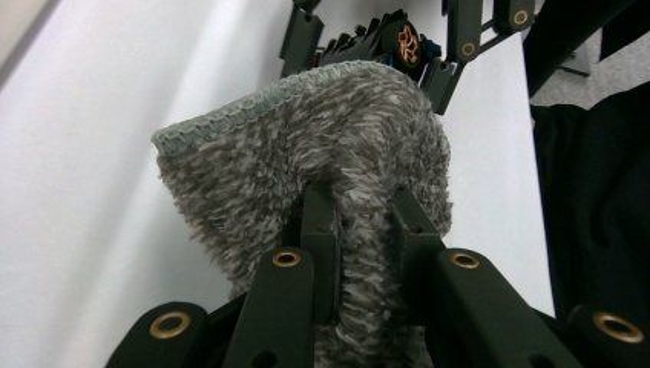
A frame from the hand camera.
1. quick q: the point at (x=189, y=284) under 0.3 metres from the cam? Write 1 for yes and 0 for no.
1
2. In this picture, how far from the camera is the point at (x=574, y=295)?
Around 253 millimetres.
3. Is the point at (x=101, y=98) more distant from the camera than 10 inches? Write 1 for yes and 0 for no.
0
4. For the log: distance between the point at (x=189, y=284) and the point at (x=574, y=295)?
Around 275 millimetres.
